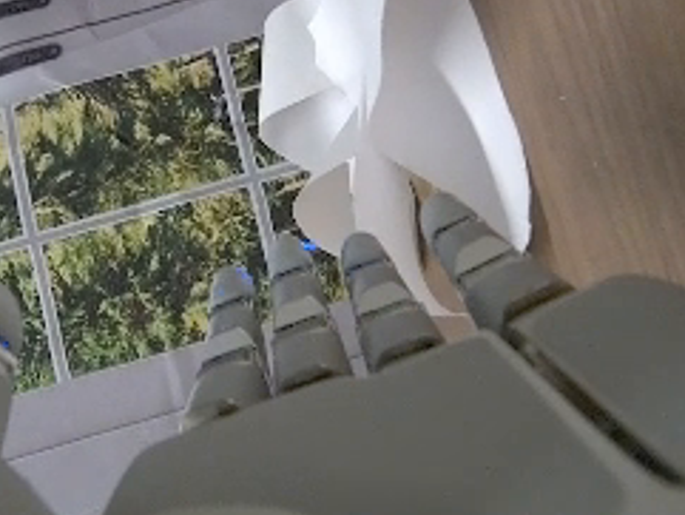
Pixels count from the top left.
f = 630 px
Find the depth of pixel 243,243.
about 55.1 centimeters

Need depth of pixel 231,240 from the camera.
about 54.9 centimeters

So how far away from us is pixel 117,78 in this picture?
about 53.1 centimeters

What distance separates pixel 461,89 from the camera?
about 29.2 centimeters

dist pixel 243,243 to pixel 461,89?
about 30.0 centimeters

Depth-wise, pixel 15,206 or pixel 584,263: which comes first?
pixel 584,263

